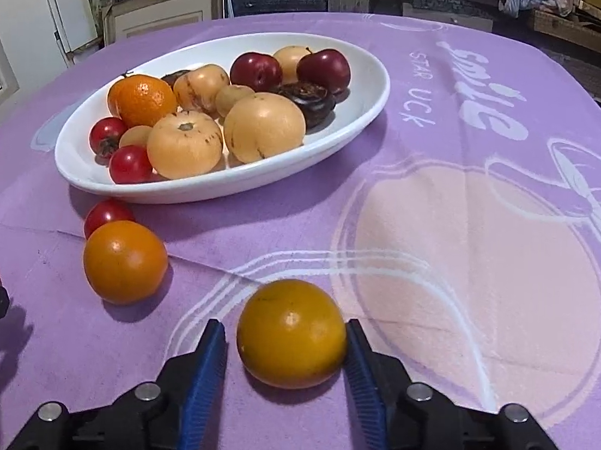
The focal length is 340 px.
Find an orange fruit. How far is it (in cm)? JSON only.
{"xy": [291, 333], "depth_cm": 10.3}
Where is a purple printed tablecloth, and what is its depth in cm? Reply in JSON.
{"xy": [478, 242], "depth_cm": 15.0}
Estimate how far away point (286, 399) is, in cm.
11.5
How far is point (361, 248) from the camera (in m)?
0.155
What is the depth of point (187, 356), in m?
0.096
